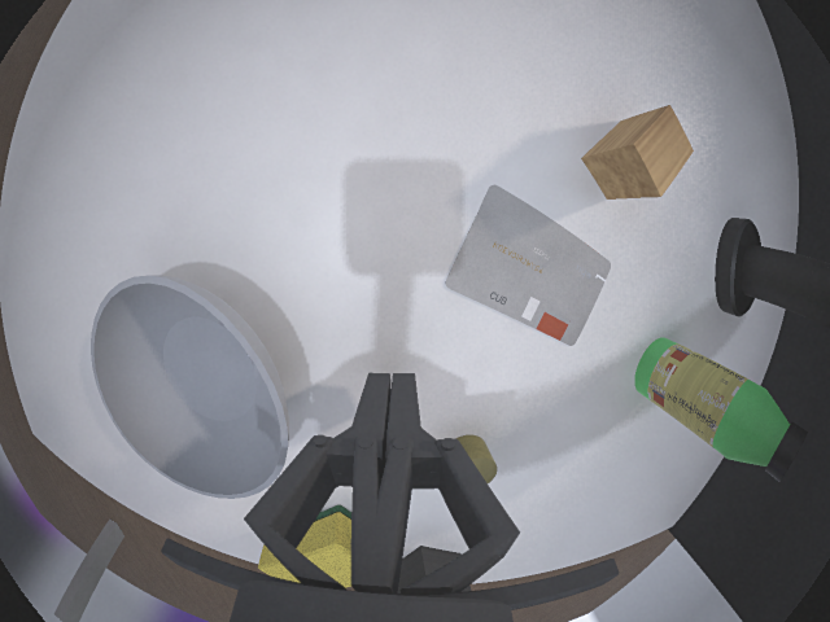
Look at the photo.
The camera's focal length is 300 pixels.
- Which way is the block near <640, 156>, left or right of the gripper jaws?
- right
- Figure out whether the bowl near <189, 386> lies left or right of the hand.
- left
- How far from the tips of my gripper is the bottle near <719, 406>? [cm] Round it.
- around 18cm
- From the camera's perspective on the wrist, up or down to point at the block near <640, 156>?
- up
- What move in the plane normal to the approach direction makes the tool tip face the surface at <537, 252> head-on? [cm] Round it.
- right by 7cm, up by 6cm
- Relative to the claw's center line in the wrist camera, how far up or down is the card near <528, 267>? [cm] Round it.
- up by 5cm
